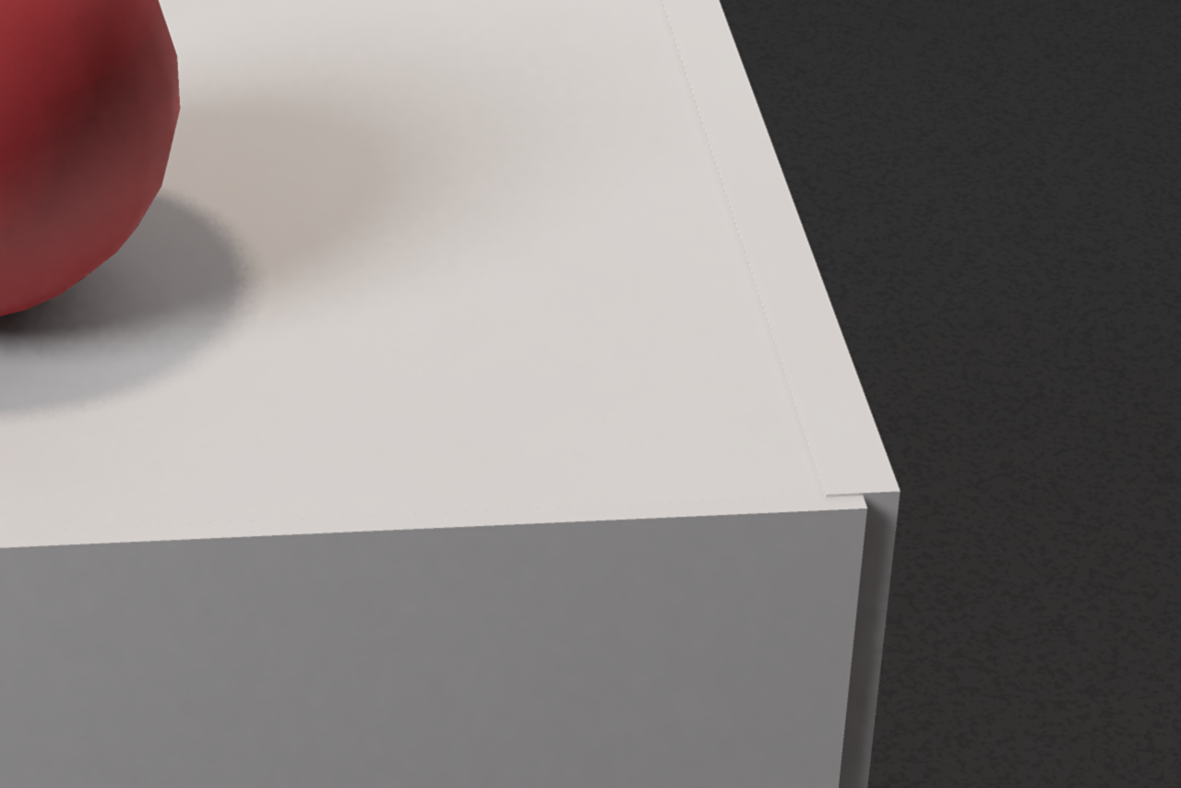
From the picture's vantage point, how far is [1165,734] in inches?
49.65

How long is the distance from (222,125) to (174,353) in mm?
82

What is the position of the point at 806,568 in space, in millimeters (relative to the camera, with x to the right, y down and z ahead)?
(34, 28, 447)

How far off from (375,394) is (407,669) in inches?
1.85

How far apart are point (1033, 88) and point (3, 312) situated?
1394mm

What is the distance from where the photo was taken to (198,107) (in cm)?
54.8

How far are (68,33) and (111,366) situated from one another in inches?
2.30

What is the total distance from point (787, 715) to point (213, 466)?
10.2cm

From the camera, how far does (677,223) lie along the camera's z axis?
1.692 feet

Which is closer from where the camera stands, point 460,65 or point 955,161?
point 460,65

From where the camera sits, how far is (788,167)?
1.697 metres

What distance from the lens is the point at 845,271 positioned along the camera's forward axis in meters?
1.595

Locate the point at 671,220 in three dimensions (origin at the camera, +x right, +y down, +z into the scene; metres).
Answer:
(0.015, -0.032, 0.517)

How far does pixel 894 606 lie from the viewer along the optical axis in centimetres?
133.4

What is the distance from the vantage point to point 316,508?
1.434 feet

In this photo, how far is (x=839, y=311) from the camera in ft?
5.114

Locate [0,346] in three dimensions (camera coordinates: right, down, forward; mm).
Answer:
(-99, -8, 474)

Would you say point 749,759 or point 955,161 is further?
point 955,161

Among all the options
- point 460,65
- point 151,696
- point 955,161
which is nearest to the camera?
point 151,696

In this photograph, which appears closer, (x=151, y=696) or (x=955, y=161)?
(x=151, y=696)

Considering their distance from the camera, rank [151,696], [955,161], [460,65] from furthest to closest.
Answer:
[955,161] → [460,65] → [151,696]

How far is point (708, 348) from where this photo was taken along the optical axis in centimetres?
48.0

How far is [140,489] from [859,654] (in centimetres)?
11.9
